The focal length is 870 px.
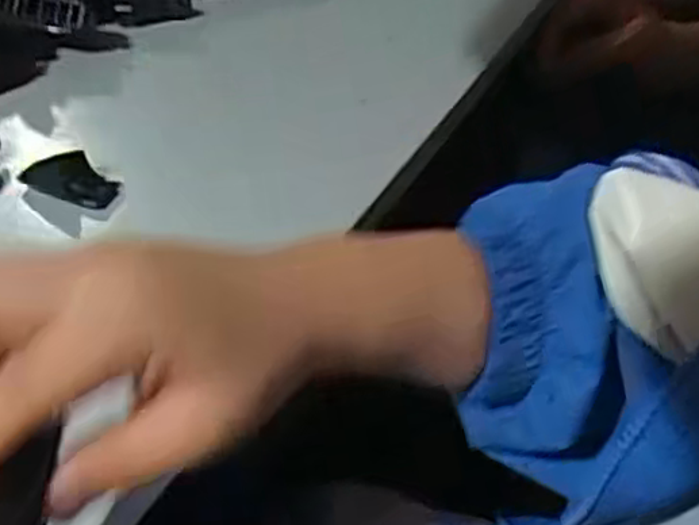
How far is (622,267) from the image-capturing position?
25.2 centimetres

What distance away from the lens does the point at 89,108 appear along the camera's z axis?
435mm

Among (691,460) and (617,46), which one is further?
(617,46)

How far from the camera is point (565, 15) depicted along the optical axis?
52.6 centimetres

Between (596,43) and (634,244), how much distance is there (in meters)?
0.328

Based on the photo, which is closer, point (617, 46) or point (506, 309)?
point (506, 309)

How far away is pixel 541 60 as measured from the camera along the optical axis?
52.6cm

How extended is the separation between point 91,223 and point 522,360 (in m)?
0.193

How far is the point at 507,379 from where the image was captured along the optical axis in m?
0.277

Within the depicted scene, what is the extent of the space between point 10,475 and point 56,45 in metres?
0.315

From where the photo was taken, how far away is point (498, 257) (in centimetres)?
27.2

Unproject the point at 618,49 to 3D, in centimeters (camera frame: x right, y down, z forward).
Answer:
(17.1, -13.5, 54.8)

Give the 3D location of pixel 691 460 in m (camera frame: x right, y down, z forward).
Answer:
(0.092, 0.053, 0.231)

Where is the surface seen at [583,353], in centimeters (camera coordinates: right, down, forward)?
(7.1, 2.8, 26.1)

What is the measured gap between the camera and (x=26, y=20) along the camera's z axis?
0.459m

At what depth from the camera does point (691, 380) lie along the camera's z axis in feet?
0.747

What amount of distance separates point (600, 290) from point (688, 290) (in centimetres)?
2.6

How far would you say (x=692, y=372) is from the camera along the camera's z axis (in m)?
0.228

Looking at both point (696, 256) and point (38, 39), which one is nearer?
point (696, 256)

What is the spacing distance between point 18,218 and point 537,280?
8.46 inches

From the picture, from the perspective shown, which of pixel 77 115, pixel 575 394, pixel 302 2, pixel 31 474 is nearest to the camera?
pixel 31 474

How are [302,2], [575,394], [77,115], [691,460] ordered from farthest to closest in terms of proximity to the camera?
[302,2]
[77,115]
[575,394]
[691,460]

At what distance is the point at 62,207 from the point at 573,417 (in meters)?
0.224
